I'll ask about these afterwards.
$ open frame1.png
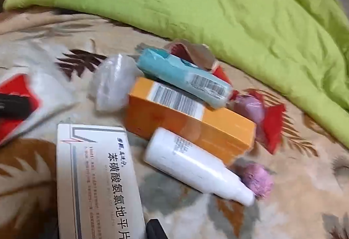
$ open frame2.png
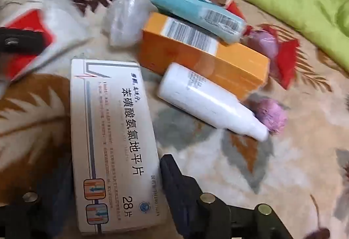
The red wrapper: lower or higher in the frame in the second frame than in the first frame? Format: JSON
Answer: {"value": "higher"}
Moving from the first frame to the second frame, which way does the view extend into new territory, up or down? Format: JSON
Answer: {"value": "down"}
